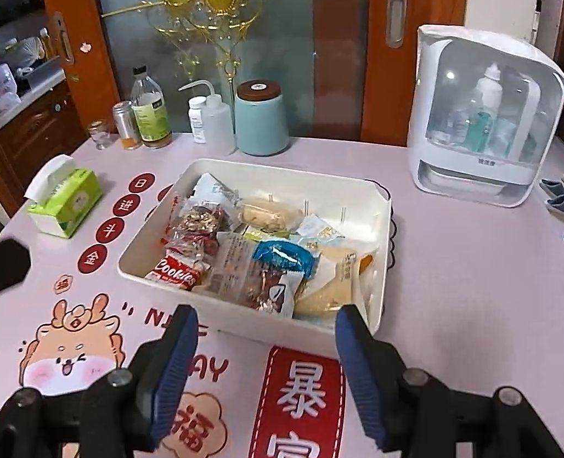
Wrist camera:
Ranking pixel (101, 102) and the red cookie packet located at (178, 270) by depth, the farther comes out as pixel (101, 102).
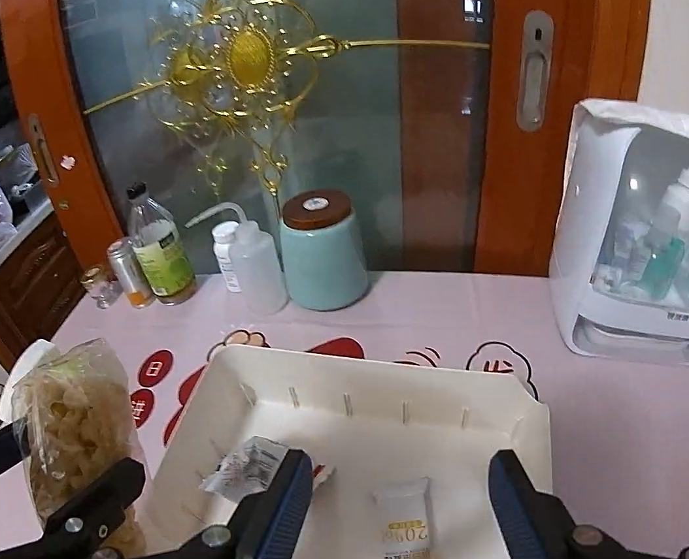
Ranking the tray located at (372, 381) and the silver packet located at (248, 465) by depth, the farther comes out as the tray.
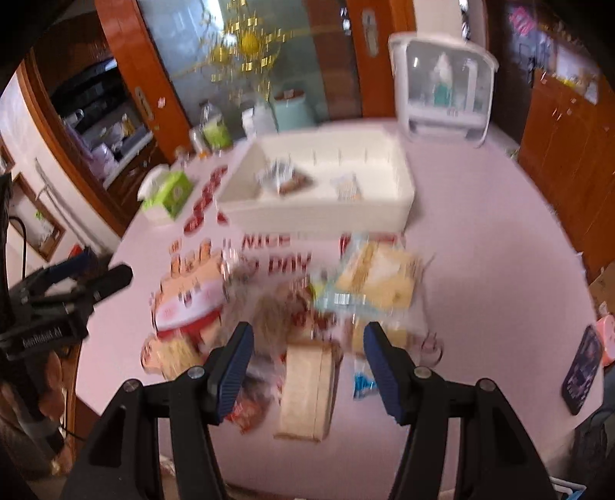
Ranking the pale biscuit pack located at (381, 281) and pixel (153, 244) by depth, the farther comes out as pixel (153, 244).
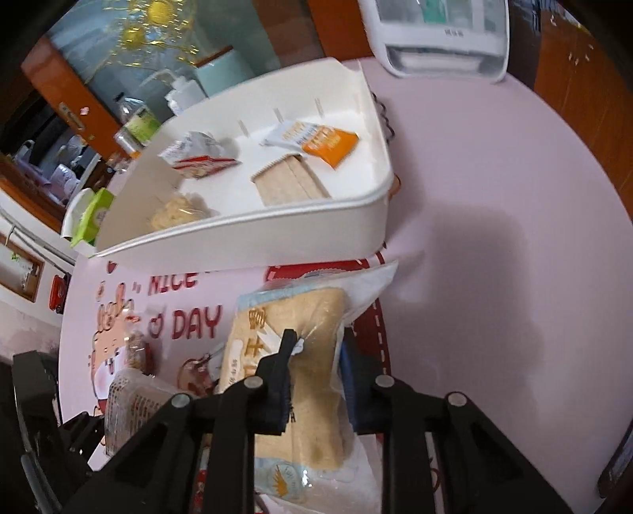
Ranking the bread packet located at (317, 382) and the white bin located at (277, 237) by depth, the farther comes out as the white bin.
